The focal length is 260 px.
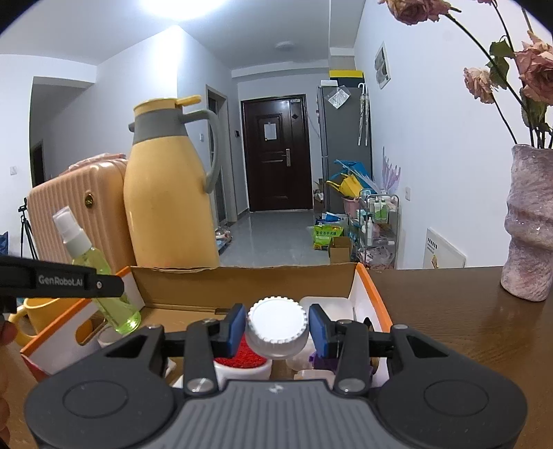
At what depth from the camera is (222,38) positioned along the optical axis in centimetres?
247.1

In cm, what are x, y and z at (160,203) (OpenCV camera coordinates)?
(-16.2, -6.3, 32.7)

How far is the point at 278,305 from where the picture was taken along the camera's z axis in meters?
0.14

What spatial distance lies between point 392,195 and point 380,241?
36.8 cm

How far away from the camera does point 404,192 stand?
157.8 centimetres

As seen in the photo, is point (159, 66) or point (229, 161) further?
point (229, 161)

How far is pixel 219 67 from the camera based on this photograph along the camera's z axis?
319.5 centimetres

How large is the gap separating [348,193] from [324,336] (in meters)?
2.49

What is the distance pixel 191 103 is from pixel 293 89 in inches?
172.71

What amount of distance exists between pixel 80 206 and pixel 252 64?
444.2 centimetres

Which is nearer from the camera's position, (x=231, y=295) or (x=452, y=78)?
(x=231, y=295)

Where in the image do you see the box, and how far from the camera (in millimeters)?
(242, 280), 323 millimeters

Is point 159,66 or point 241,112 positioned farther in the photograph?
point 241,112

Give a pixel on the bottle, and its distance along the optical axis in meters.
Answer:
[119, 312], 0.190 meters

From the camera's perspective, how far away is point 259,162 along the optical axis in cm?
439.8

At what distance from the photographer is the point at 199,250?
14.66 inches

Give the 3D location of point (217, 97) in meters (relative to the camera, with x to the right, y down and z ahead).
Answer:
(-0.902, -2.284, 3.321)

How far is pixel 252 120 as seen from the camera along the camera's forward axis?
4184 millimetres

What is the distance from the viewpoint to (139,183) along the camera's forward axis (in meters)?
0.32

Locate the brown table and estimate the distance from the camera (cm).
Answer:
(449, 311), 29.0 cm
